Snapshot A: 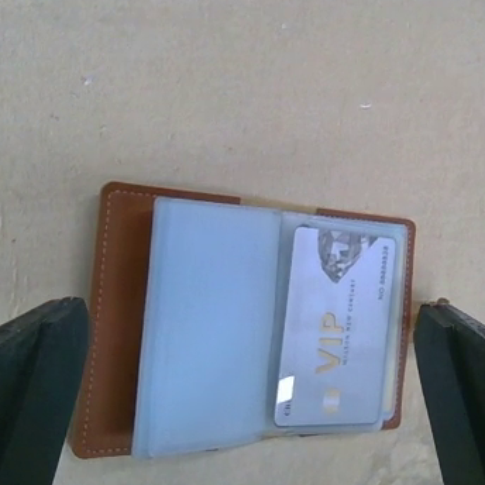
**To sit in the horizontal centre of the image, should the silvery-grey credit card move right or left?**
left

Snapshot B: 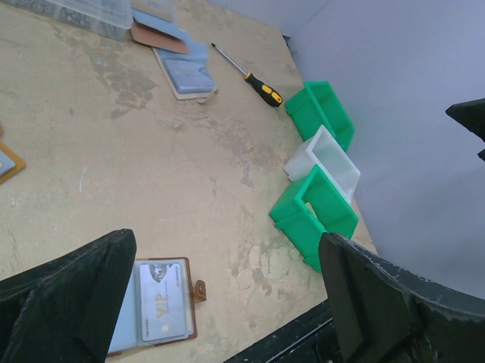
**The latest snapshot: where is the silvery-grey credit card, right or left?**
left

